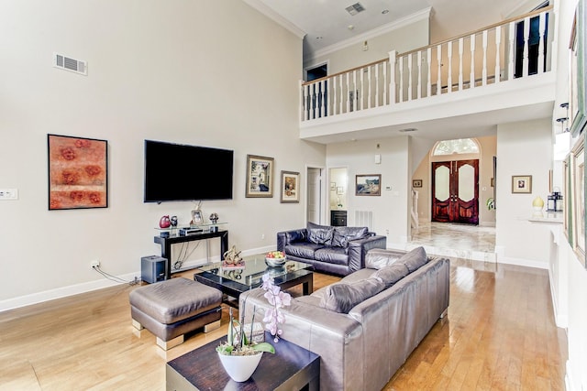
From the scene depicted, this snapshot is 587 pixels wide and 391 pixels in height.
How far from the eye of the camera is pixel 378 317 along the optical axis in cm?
180

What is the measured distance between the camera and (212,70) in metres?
5.23

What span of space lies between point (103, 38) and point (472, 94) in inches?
212

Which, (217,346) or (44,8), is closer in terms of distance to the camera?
(217,346)

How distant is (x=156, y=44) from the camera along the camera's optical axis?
4.48 metres

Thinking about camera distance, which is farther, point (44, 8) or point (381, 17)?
point (381, 17)

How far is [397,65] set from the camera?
6.26m

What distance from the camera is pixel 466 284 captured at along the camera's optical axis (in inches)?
166

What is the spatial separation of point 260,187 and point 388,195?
9.97 feet

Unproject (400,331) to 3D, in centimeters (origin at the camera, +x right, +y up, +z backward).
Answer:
(75, -95, -207)

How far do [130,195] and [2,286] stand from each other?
1.65 m

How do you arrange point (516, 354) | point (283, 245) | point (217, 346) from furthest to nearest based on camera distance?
point (283, 245), point (516, 354), point (217, 346)

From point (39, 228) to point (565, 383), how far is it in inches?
202

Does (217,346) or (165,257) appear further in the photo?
(165,257)

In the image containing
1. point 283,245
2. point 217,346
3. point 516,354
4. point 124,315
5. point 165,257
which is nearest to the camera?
point 217,346

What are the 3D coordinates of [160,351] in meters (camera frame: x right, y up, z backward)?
(-1.10, -1.28, -2.45)

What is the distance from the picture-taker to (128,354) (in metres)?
2.40

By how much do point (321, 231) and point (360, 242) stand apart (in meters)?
1.06

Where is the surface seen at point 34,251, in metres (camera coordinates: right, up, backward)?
(-3.01, -0.65, -3.46)

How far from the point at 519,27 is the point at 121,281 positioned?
7662 millimetres

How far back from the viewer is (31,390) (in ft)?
6.44

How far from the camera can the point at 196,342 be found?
8.43 feet

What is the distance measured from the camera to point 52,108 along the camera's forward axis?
3553 mm
